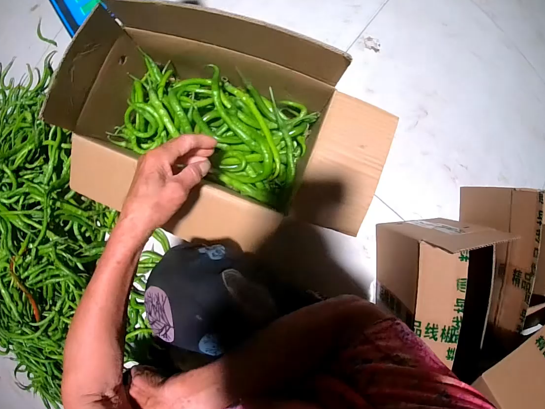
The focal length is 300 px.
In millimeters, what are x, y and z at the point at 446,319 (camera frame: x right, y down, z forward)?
(333, 219, 477)

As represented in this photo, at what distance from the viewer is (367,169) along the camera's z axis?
0.381 meters

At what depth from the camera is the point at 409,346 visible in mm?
240

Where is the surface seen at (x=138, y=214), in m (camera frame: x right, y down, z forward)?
(-0.136, 0.010, 0.287)

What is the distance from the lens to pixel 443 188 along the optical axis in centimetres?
74.4

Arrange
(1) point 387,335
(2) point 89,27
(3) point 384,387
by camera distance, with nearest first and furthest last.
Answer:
(3) point 384,387
(1) point 387,335
(2) point 89,27

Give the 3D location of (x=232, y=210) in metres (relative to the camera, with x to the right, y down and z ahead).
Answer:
(-0.053, 0.008, 0.396)

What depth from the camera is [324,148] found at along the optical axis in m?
0.388

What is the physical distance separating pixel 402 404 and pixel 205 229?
0.329 metres

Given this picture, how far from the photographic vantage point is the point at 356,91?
704 millimetres

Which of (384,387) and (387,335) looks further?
(387,335)

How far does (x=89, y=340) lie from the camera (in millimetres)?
252

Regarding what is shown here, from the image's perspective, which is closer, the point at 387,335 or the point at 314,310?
the point at 387,335

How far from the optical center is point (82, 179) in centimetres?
40.8

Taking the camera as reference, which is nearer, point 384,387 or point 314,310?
point 384,387

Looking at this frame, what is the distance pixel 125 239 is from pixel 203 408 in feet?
0.649

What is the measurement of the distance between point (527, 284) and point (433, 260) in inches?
10.36

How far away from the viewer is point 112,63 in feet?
1.316

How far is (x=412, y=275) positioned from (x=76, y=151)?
24.75 inches

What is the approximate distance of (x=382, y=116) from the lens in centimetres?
38.4

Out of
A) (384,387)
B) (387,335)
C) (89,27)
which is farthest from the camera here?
(89,27)

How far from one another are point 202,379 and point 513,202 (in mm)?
678

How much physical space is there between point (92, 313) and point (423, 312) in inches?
21.48
